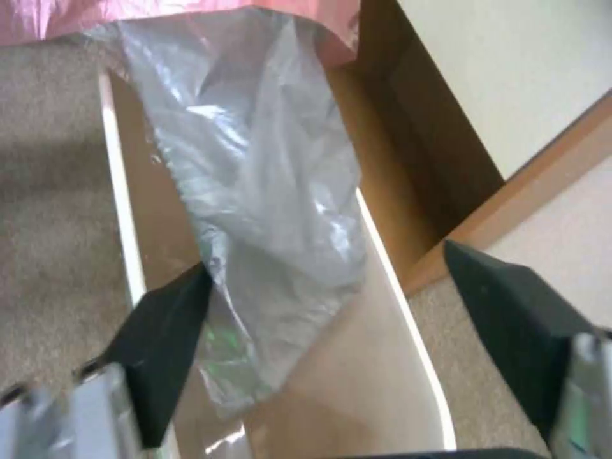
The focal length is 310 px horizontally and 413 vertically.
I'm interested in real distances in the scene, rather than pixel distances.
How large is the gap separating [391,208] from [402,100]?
29.5cm

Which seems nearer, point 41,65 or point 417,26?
point 417,26

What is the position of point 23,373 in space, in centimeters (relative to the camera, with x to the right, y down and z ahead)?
(-30.8, 11.7, 33.6)

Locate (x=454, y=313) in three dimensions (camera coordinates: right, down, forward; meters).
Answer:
(0.315, 0.131, 0.656)

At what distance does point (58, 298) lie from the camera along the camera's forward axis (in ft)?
1.232

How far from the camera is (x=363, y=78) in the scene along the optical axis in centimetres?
72.4

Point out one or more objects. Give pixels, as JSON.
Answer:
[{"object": "garbage bag", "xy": [261, 210]}]

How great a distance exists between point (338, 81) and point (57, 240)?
0.539m

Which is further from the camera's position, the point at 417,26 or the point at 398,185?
the point at 398,185

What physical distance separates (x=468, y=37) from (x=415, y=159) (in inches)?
13.74

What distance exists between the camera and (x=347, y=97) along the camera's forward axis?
2.165 ft

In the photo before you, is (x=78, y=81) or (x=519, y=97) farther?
(x=78, y=81)

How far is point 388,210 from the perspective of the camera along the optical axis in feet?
1.873

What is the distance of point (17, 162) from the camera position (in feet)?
1.358

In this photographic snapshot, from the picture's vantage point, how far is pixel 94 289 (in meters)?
0.395

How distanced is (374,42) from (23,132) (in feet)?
2.122

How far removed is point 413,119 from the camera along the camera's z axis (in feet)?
2.452

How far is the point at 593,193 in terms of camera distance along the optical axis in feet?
1.722
